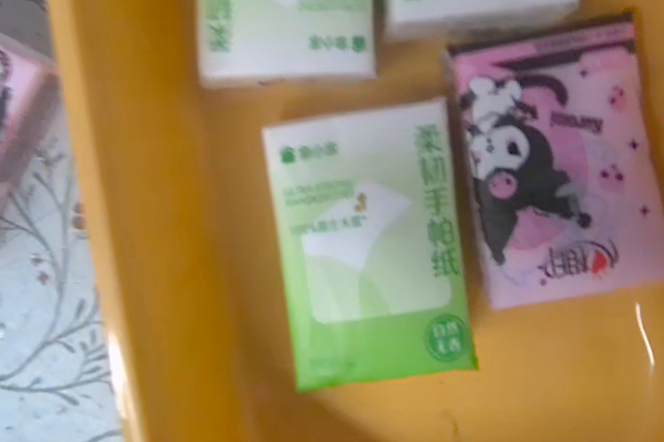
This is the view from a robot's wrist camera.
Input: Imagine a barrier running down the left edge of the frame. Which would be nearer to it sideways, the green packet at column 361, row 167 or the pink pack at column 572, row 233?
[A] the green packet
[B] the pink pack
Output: A
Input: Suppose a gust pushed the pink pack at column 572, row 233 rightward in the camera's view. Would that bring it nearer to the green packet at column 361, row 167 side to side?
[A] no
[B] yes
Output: A
